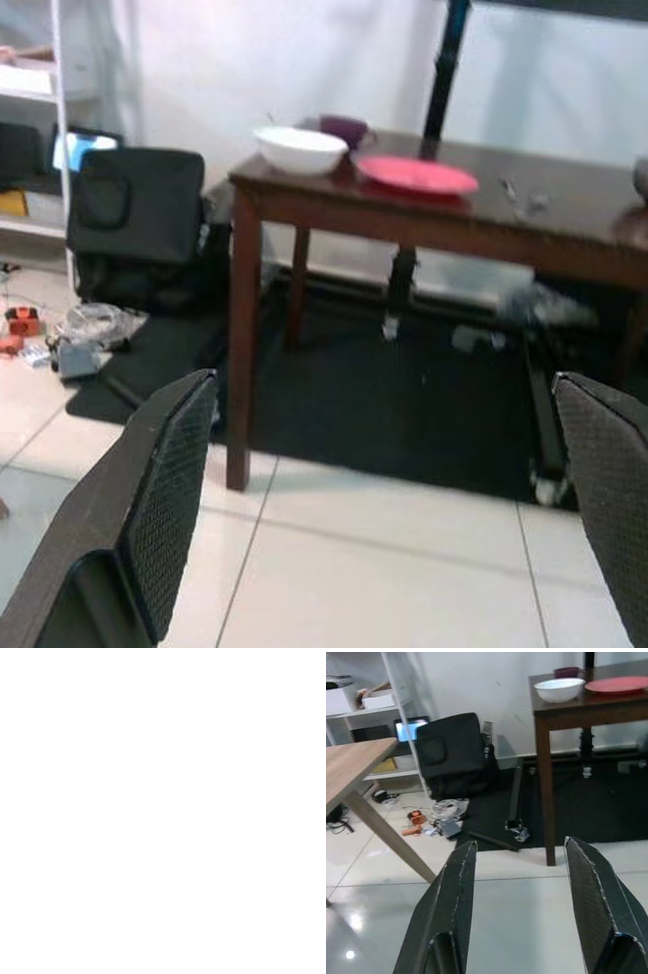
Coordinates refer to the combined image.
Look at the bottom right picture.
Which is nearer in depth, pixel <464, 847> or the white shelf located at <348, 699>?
pixel <464, 847>
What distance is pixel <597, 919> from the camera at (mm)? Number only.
74
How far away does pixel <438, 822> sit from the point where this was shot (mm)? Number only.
1505
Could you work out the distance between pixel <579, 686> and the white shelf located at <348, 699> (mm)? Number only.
1380
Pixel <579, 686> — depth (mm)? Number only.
824
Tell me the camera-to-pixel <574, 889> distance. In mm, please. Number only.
92
